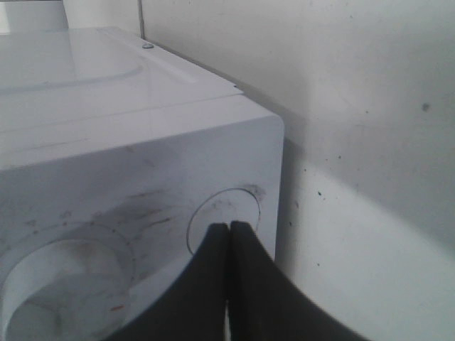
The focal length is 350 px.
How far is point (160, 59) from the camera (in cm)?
23.4
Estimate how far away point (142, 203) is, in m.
0.126
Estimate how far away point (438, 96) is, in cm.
10.6
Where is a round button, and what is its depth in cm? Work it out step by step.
Location: (227, 204)
Edge pixels: (187, 231), (256, 201)
Apparent span = √((256 - 187)² + (231 - 201)²) = 75 px
True span ≈ 3.3 cm
Distance from the camera = focal length · true span / apparent span = 350 · 3.3 / 75 = 15.4 cm
